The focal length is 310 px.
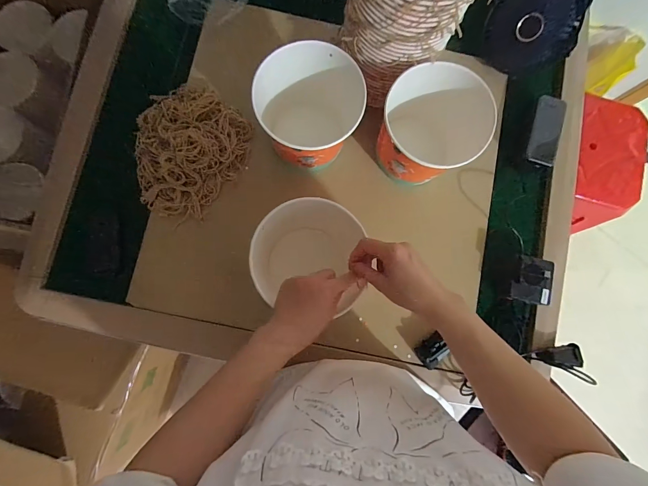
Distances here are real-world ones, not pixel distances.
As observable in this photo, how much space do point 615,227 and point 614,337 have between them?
0.596 m

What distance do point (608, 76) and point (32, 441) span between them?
1888mm

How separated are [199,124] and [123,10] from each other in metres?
0.303

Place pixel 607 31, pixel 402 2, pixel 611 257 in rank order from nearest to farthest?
pixel 402 2 < pixel 607 31 < pixel 611 257

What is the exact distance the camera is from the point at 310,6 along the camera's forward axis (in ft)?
2.049

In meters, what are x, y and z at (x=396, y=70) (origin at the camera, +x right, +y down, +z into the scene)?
(0.113, -0.269, 0.494)

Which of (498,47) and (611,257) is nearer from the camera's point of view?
(498,47)

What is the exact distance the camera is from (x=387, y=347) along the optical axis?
54.1 cm

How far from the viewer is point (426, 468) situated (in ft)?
0.766

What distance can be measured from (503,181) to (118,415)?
1.030 metres

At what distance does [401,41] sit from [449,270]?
37.4 cm

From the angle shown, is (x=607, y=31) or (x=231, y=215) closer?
(x=231, y=215)

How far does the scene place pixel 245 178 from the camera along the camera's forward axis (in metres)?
0.560

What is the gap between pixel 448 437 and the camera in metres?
0.276

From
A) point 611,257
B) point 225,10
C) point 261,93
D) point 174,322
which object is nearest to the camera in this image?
point 261,93

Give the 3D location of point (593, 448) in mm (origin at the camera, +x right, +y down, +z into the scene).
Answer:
(244, 186, 285)

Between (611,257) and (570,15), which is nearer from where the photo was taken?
(570,15)

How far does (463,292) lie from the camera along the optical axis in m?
0.561

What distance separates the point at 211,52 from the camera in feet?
1.890

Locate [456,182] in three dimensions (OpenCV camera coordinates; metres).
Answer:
(0.245, -0.111, 0.587)

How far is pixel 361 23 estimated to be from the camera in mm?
449

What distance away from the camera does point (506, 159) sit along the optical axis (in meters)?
0.597

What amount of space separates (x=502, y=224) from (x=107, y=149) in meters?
0.725
